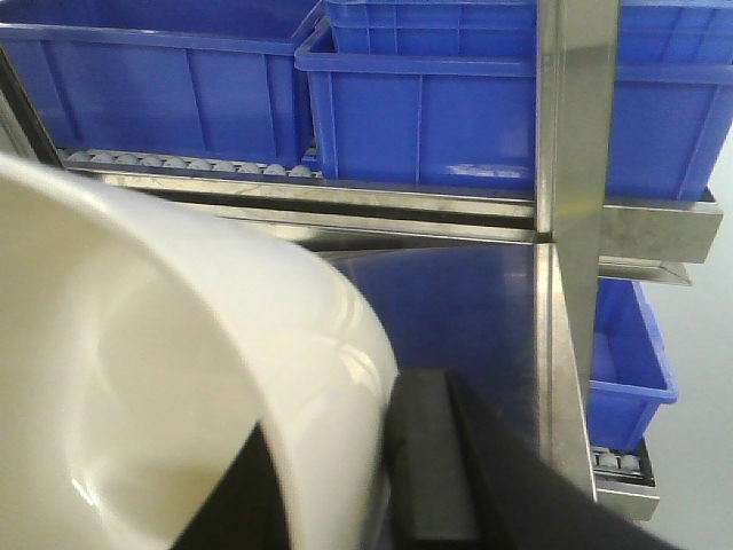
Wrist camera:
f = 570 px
**How long would a straight line from point (10, 464) to the blue crates located at (424, 114) be?
A: 367 millimetres
B: 257 millimetres
C: 180 millimetres
D: 525 millimetres**
D

**What's the distance from my viewpoint to the white bin located at (159, 367)?
A: 106 millimetres
B: 157 millimetres
C: 71 millimetres**
B

**Judge whether the blue crates located at (424, 114) lies more than 1000 millimetres away from the camera.
A: No
B: Yes**
A

**Please report the distance between the lens and point (425, 197).
A: 630 millimetres
B: 409 millimetres**
A

**Checking: how far is point (425, 197) from the white bin located at (159, 367)?
A: 498 millimetres
B: 256 millimetres**
A

**Which one is less deep in the scene, point (26, 115) or point (76, 474)?
A: point (26, 115)
B: point (76, 474)**
B

**Calculate the distance from point (253, 72) to point (76, 474).
A: 406 millimetres
B: 586 millimetres
C: 846 millimetres**
B

